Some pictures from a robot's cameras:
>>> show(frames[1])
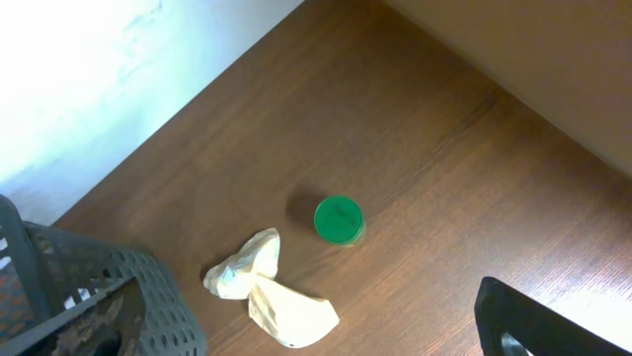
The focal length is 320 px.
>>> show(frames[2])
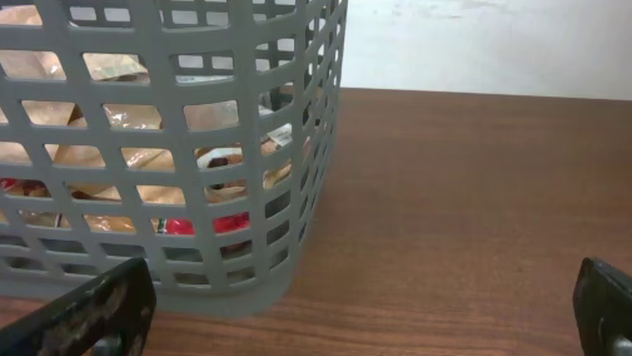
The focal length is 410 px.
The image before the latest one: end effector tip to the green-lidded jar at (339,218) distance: 34.4cm.
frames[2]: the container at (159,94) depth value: 17.0cm.
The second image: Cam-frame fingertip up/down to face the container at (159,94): Up.
